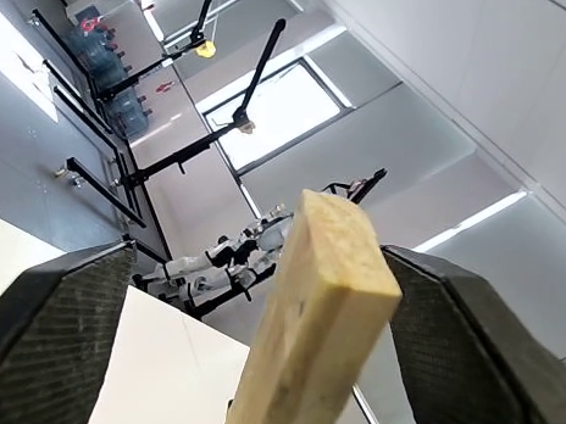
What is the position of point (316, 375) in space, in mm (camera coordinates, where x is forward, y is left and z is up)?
(74, -7, -33)

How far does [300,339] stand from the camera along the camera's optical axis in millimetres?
73

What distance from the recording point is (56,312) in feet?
0.207

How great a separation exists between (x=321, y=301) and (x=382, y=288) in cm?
1.1

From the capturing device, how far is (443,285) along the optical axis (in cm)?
7.0

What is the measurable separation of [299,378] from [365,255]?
1.12 inches

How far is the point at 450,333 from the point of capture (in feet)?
0.214

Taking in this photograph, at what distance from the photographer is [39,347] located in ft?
0.192

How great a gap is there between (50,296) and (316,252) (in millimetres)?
48

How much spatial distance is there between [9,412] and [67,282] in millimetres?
22

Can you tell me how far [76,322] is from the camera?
69 mm

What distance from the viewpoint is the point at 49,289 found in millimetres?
63

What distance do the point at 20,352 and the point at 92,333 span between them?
0.022m

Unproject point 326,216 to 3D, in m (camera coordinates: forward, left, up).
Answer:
(0.083, -0.010, -0.001)

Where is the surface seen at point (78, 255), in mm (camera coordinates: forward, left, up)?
(78, 44, -9)

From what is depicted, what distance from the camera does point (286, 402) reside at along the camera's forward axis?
7.8 cm

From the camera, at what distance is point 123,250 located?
90 millimetres

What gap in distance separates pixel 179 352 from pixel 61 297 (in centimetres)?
75.4
